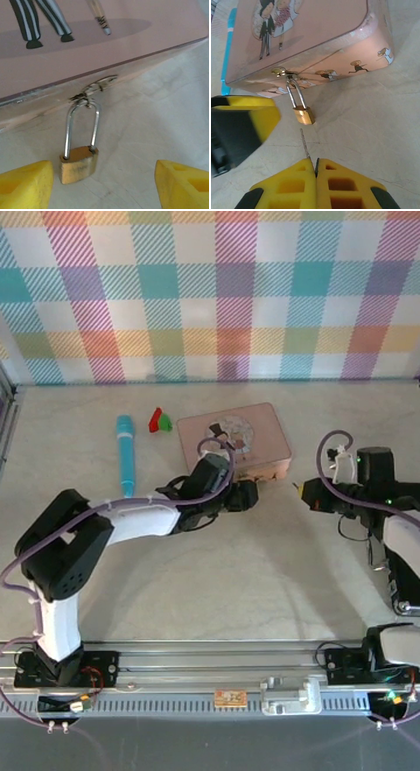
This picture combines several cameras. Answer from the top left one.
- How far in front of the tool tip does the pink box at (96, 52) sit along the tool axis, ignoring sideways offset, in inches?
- 0.6 in from the fingertips.
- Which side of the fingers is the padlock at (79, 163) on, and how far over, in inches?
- Should be 0.7 in left.
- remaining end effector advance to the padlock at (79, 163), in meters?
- The padlock at (79, 163) is 0.026 m ahead.
